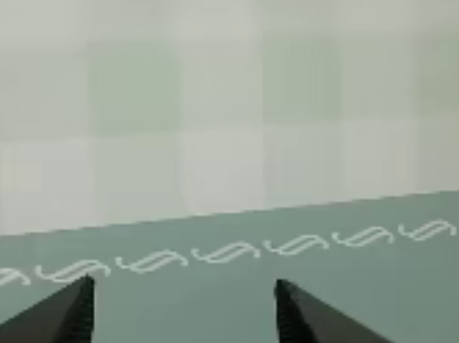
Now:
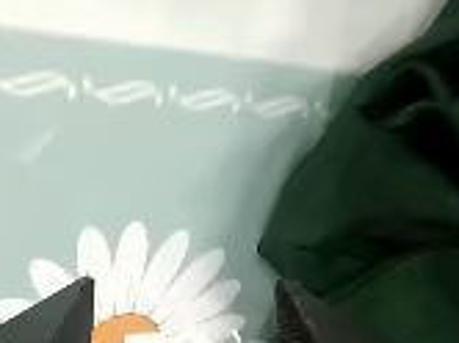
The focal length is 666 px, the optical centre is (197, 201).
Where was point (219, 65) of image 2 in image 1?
[162, 231]
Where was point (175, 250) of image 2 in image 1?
out of view
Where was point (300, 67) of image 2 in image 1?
[242, 216]
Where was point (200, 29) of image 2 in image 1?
[137, 205]
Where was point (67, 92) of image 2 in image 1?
[28, 283]
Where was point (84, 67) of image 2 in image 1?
[38, 260]
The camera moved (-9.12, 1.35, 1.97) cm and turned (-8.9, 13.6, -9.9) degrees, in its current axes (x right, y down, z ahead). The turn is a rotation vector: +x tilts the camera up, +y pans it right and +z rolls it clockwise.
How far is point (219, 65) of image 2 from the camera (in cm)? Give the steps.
Match in image 1: (162, 231)
Lens distortion: small
Corrected for the turn = (162, 231) rotated by (8.9, -13.6, 9.9) degrees = (2, 105)
Shift in x = 2 - 219 = -217 px
Pixels from centre = 2 - 197 = -195 px
Depth = (focal length × move right - pixels from centre × move ahead) / shift = (666 × (-9.12) - (-195) × 1.97) / (-217) = (-6073.92 - (-384.15)) / (-217) = -5689.77 / (-217) = 26.2 cm
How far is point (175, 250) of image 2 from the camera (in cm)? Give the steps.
Match in image 1: out of view, so can't triangulate
Depth ≈ 27.6 cm
